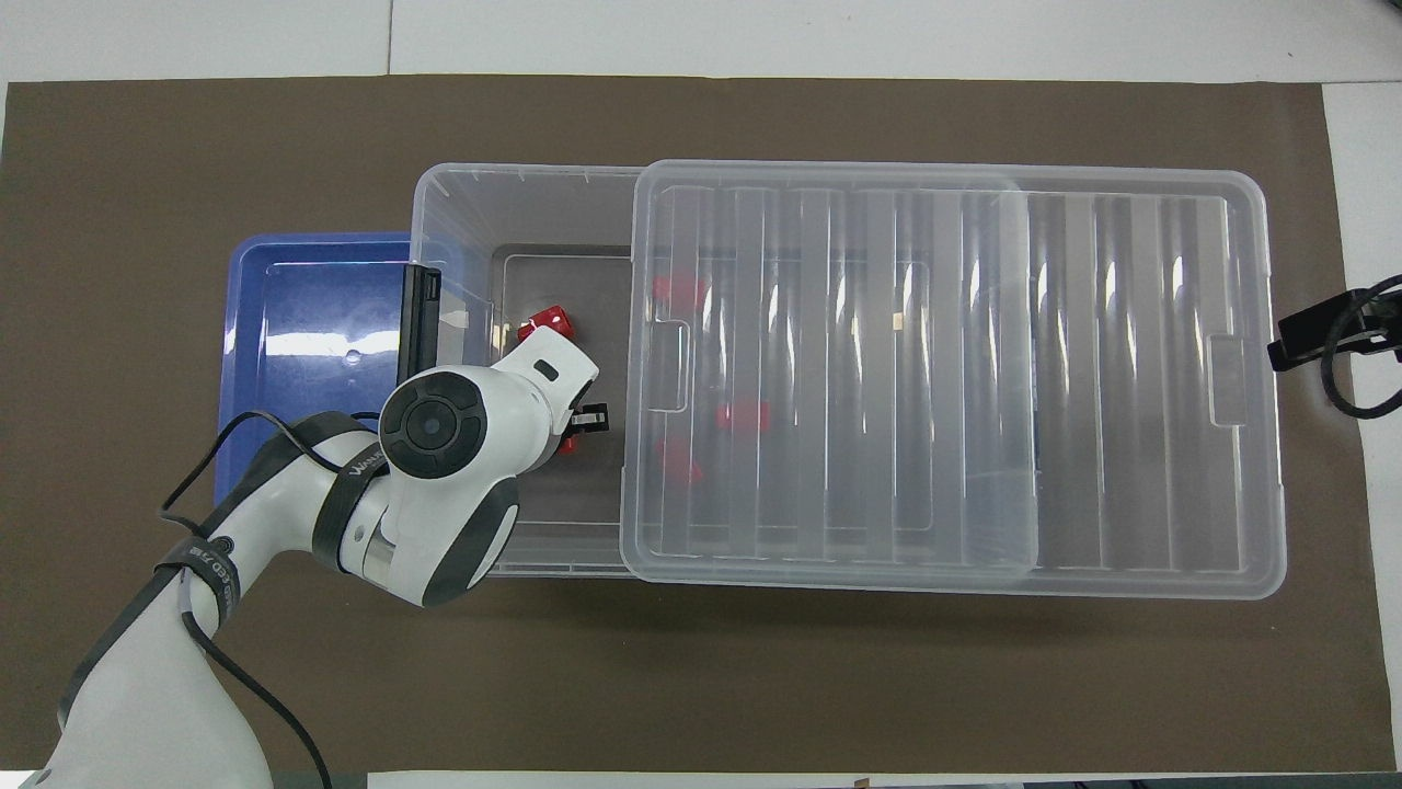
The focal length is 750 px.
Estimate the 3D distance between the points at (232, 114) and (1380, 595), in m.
1.428
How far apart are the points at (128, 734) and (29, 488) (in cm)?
68.1
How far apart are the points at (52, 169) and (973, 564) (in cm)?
111.2
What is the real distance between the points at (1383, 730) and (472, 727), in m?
0.987
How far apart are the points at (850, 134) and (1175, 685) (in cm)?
71.6
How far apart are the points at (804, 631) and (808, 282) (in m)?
0.391
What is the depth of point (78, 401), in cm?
85.5
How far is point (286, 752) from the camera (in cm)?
81.0
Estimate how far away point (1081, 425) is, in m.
0.673
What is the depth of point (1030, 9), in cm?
91.3
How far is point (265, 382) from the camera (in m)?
0.852
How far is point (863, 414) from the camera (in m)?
0.676
